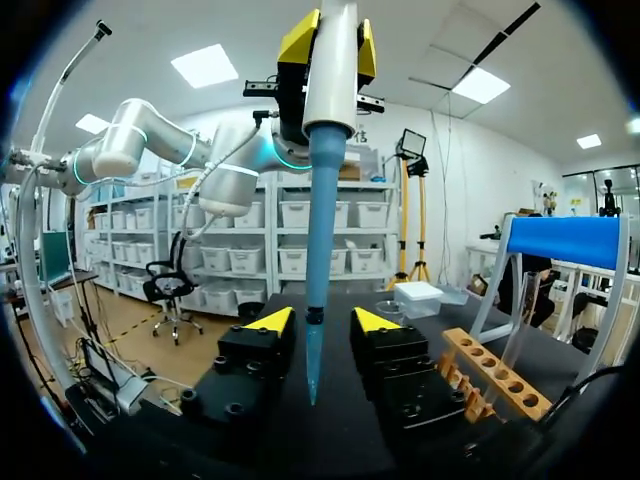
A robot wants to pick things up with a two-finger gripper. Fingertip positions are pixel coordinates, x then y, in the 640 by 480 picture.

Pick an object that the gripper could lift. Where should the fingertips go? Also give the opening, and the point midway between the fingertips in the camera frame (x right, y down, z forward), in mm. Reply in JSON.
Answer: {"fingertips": [[286, 381], [336, 371]], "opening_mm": 30, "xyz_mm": [-7, 83, 102]}

